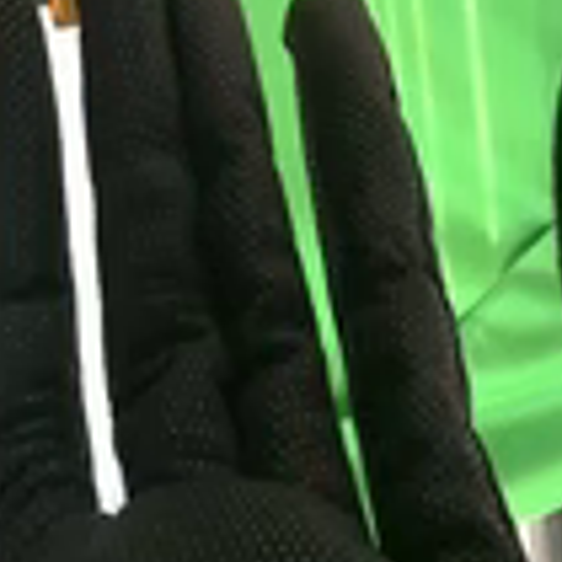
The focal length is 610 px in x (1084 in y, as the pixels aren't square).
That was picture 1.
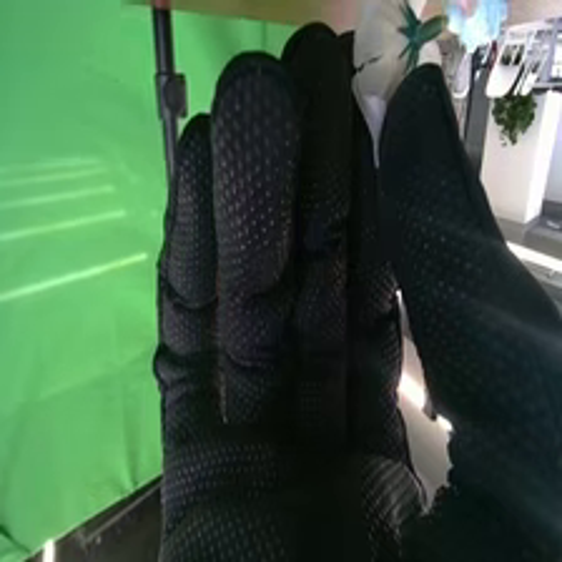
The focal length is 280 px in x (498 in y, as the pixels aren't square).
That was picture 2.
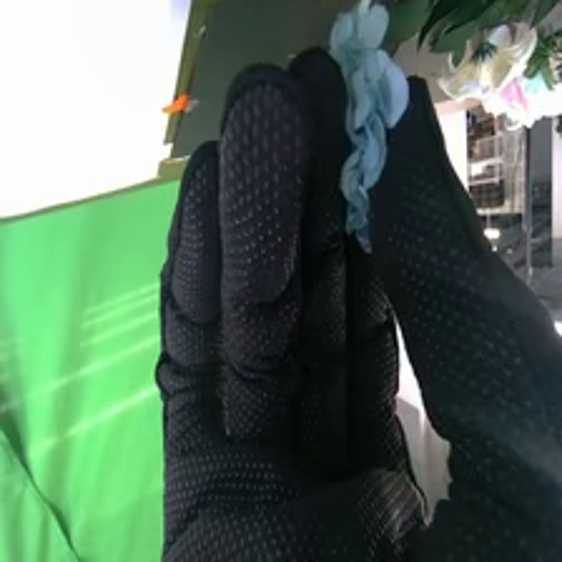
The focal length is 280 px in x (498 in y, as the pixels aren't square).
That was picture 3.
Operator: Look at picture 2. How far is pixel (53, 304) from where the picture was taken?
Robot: Depth: 0.9 meters.
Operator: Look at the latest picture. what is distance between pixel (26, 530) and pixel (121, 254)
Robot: Close to 0.6 meters.
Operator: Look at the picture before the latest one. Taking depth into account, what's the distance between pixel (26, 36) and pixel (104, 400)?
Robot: Looks like 0.7 meters.
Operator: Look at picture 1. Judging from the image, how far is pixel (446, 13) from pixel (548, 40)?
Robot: Roughly 0.2 meters in a straight line.
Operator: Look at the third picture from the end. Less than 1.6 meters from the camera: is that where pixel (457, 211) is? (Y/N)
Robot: Y.
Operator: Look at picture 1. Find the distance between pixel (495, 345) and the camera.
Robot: 1.2 meters from the camera.
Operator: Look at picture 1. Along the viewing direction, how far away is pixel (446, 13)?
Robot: 1.2 meters.
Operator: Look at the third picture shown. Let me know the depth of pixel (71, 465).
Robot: It's 1.0 meters away.
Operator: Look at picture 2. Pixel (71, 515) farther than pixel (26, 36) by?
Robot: Looks like 0.3 meters.
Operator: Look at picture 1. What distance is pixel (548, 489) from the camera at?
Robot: Pixel (548, 489) sits about 1.3 meters away.
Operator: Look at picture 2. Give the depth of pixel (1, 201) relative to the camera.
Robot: About 0.8 meters from the camera.
